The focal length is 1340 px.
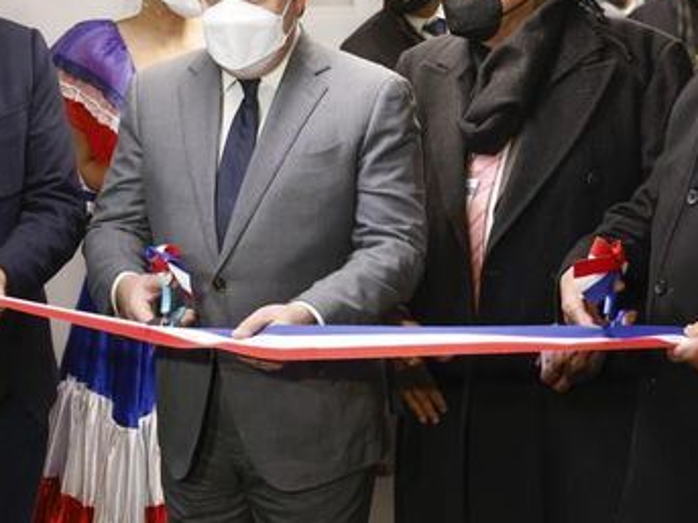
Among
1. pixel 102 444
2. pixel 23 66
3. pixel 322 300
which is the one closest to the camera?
pixel 322 300

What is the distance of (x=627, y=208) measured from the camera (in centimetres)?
290

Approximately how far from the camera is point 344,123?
2.57 metres

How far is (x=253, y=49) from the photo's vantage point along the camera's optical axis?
8.40ft

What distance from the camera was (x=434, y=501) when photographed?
321 centimetres

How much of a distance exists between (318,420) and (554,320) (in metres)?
0.77

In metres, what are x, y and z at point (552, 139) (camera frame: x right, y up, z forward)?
(0.47, 0.28, 3.08)

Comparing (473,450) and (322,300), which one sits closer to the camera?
(322,300)

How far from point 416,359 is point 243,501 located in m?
0.63

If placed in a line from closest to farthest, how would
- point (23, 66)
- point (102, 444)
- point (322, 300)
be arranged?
point (322, 300) < point (23, 66) < point (102, 444)

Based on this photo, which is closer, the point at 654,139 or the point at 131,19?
the point at 654,139

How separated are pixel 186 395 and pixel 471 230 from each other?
86 centimetres

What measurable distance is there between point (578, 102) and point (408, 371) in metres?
0.73

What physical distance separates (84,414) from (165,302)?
55.6 inches

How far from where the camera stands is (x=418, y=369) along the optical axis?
3118 mm

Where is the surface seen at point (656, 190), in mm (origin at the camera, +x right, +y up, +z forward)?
(647, 151, 2841)

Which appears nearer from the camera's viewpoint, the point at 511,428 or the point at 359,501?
the point at 359,501

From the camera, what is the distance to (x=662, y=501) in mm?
2528

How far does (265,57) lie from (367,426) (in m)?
0.74

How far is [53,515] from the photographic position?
12.9ft

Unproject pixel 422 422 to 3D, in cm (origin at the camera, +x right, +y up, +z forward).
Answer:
(17, -38, 322)

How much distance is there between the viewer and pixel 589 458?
312 centimetres

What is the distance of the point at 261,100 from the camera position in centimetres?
266
